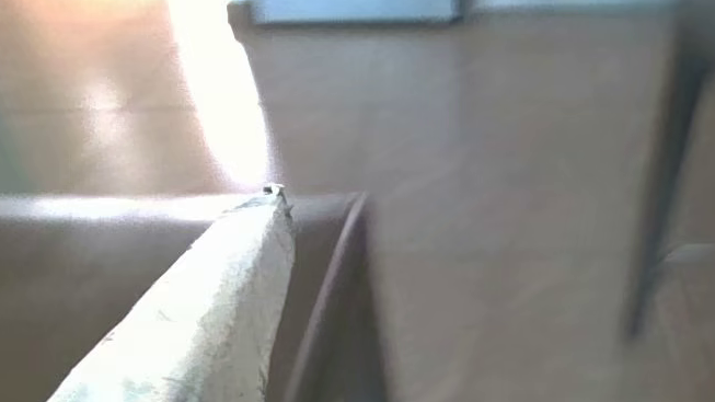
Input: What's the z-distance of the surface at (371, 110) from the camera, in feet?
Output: 5.7 ft
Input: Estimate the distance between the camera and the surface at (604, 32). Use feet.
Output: 6.4 ft
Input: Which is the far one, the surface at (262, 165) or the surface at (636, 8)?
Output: The surface at (636, 8)
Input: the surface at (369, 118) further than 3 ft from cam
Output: Yep
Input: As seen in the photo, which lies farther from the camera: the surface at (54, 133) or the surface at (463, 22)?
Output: The surface at (463, 22)
